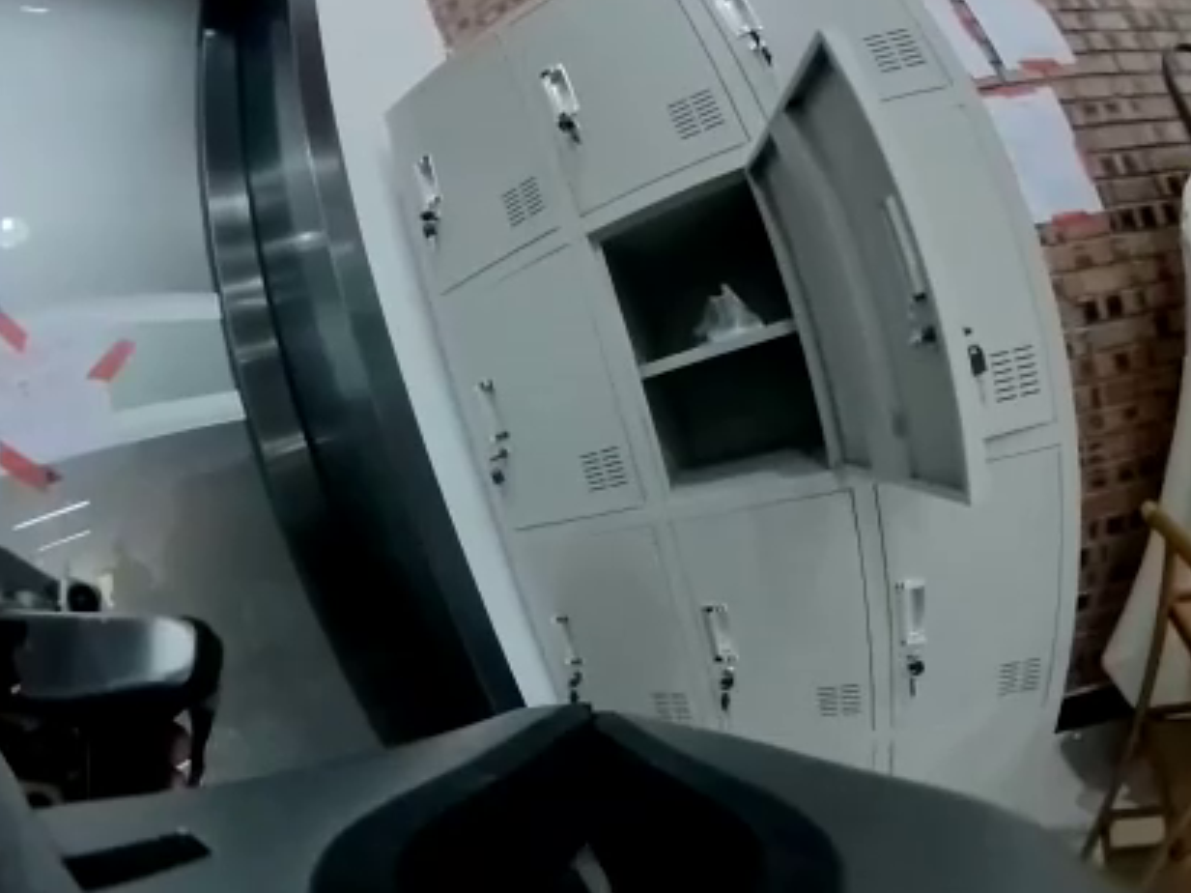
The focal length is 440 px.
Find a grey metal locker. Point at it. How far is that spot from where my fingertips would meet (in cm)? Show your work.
Where the fingertips would meet: pixel (568, 699), depth ≈ 10.7 cm
Grey metal locker: pixel (537, 404), depth ≈ 72.0 cm
Ahead = object depth − fingertip depth = 72.0 − 10.7 = 61.3 cm
Right of the fingertips ≈ -9.1 cm
Down from the fingertips ≈ -20.4 cm
Straight-line distance = √(ahead² + right² + down²) = √(61.3² + (-9.1)² + (-20.4)²) = 65.2 cm
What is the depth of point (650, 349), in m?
0.87
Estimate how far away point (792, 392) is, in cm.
90.5
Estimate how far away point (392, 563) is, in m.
0.72
